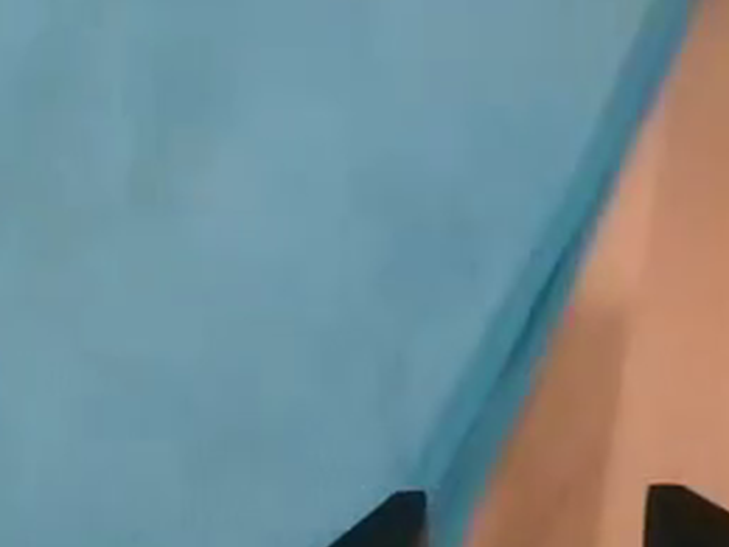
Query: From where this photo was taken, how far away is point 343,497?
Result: 6.3 inches.
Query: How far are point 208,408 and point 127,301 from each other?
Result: 1.0 inches.
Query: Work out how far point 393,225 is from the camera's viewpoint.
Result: 6.9 inches.
